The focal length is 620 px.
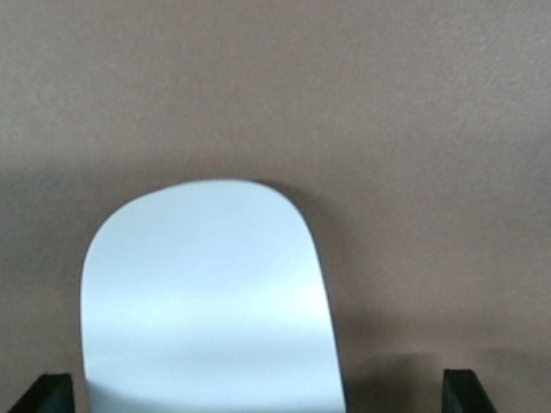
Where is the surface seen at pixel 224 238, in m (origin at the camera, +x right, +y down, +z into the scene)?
(-0.012, 0.007, 0.149)

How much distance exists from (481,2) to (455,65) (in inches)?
0.67

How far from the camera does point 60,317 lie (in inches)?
6.58

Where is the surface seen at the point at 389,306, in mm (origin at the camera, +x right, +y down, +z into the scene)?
(29, 25, 161)

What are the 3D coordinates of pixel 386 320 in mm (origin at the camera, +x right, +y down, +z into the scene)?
(29, 29, 162)

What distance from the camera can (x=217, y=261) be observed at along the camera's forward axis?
0.149 meters

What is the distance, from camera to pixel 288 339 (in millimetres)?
148

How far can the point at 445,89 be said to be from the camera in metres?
0.154

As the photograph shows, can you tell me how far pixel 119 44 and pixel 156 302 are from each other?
2.57 inches

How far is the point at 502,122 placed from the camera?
154 mm

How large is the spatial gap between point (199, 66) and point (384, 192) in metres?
0.057

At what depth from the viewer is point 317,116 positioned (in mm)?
157

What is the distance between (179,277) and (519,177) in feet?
0.289

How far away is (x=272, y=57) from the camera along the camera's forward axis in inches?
6.12

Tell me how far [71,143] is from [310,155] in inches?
2.43

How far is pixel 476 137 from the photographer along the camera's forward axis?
15.5 centimetres

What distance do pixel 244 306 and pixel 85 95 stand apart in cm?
6.7

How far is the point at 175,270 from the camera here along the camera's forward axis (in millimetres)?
150
